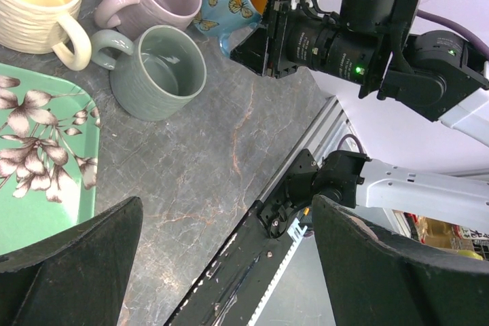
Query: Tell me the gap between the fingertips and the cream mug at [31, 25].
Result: 28 cm
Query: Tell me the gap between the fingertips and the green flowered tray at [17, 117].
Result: 28 cm
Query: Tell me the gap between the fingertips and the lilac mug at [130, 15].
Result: 32 cm
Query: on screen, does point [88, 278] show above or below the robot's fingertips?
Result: below
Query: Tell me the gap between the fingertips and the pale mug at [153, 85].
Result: 22 cm
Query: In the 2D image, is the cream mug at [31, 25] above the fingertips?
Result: yes
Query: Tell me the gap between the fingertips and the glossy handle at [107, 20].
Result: 31 cm
